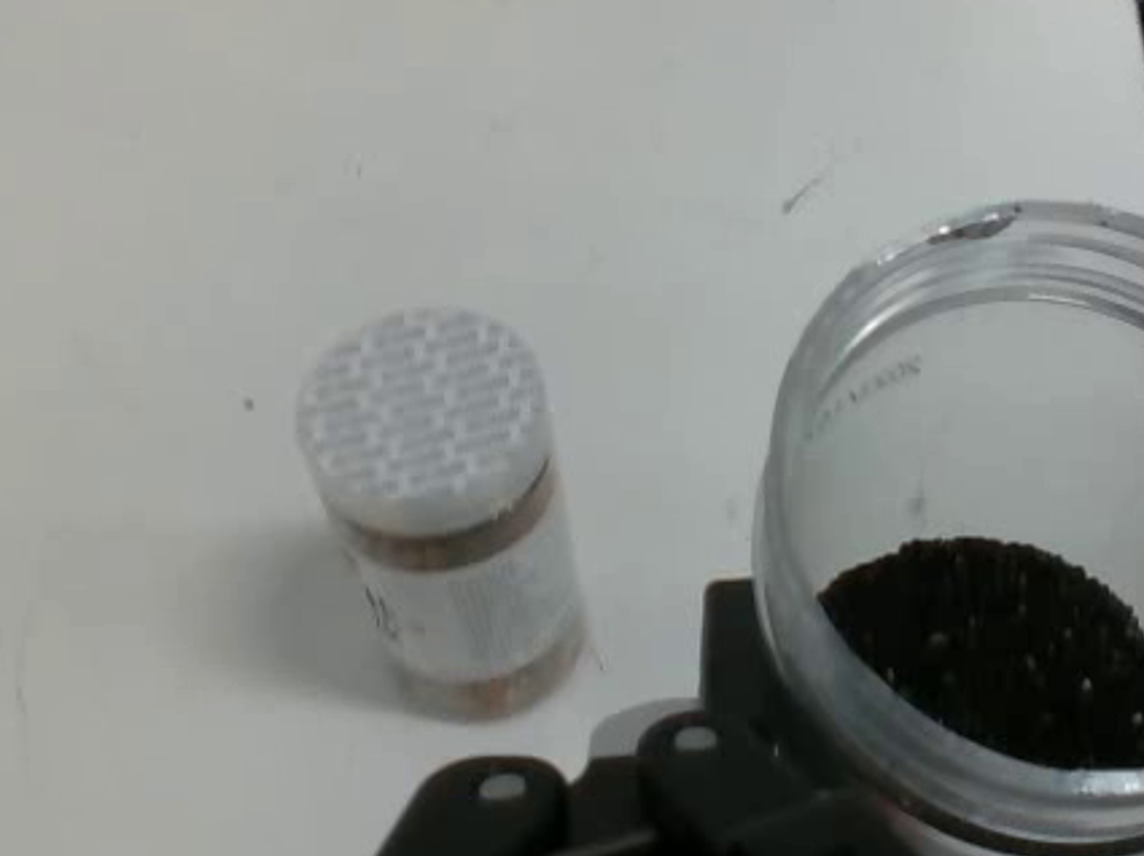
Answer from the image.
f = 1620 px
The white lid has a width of 6 cm.
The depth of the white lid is 42 cm.
